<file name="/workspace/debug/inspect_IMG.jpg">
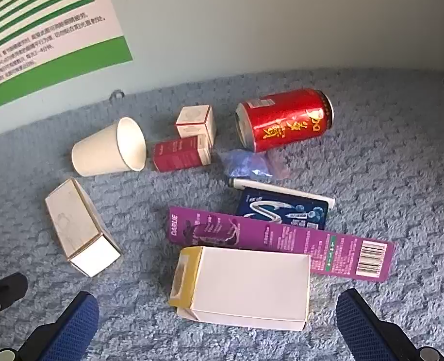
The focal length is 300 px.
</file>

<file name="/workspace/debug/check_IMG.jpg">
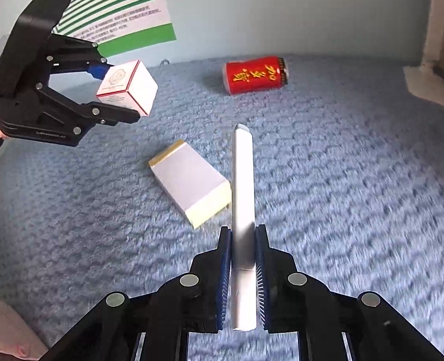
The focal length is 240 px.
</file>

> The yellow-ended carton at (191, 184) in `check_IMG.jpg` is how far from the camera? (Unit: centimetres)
27.4 cm
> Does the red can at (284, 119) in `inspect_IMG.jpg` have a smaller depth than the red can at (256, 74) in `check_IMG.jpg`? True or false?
true
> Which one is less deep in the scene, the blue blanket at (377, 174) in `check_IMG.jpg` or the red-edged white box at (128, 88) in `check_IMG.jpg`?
the red-edged white box
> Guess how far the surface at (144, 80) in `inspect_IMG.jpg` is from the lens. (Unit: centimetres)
51.7 cm
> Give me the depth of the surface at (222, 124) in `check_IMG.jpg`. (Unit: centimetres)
38.5 cm
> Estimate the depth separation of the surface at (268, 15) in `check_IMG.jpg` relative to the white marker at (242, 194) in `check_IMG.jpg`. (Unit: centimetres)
31.3 cm
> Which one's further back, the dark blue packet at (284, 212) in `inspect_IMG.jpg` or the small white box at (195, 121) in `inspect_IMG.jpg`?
the small white box
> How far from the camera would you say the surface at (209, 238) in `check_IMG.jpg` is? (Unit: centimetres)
26.7 cm
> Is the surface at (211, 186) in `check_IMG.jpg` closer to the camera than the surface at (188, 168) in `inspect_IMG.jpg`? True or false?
true
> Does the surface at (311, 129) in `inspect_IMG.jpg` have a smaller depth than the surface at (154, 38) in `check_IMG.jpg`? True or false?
true
